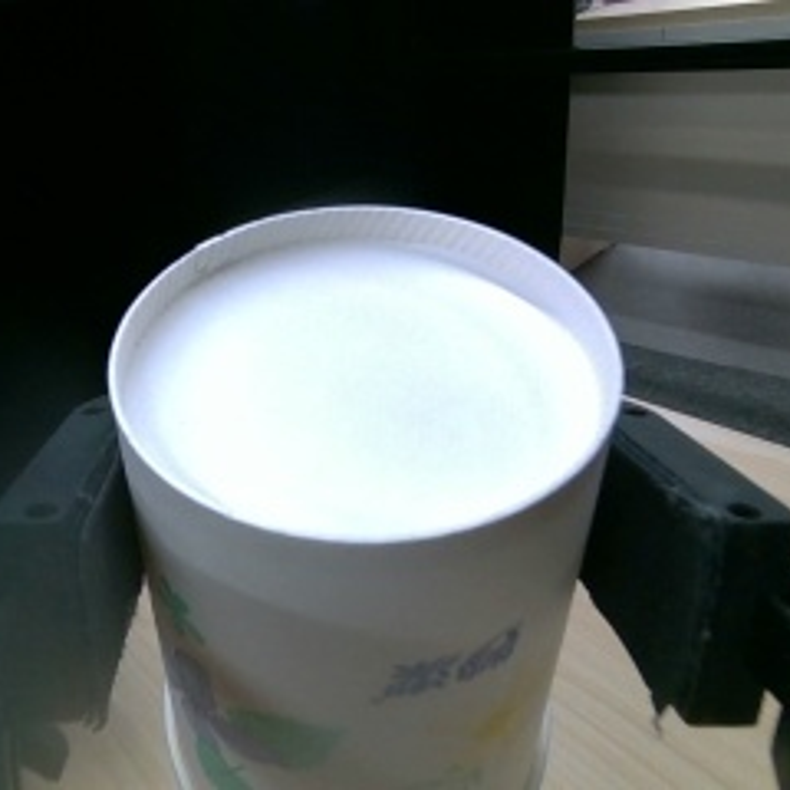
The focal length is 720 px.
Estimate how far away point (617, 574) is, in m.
0.086
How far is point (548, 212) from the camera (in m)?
1.362
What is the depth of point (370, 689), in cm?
7.1
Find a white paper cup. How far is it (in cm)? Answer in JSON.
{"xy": [367, 363], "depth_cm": 8.1}
